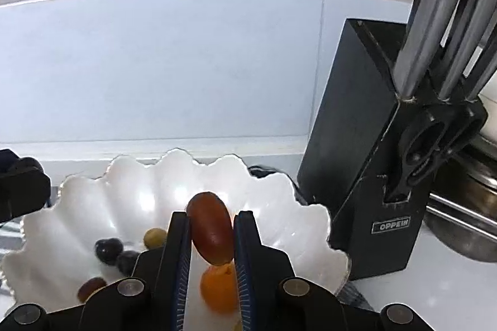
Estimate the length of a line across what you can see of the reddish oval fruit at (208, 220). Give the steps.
Real span ≈ 2.9 cm
Opposite edges: (203, 192), (218, 265)
Span in the image = √((218 − 203)² + (265 − 192)²) = 75 px
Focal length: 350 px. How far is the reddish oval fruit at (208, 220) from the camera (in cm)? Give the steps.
Distance = focal length × real span / span in the image = 350 × 2.9 / 75 = 13.5 cm
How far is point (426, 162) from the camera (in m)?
0.233
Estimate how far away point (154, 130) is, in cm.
42.6
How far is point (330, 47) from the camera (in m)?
0.388
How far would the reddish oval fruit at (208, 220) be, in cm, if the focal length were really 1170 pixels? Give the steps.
Distance = focal length × real span / span in the image = 1170 × 2.9 / 75 = 45.2 cm
